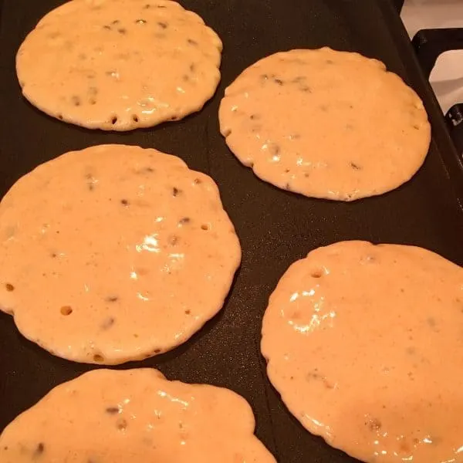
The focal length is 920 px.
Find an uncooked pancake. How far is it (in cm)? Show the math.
Location: (326, 123)
Opposite edges: (221, 105), (429, 142)
Apparent size = sqrt((429 - 221)^2 + (142 - 105)^2) = 211 px
Actual size: about 11.3 cm
Distance = focal length * actual size / apparent size = 920 * 11.3 / 211 = 49.3 cm
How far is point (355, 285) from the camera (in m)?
0.437
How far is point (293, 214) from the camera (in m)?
0.467
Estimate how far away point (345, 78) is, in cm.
50.9
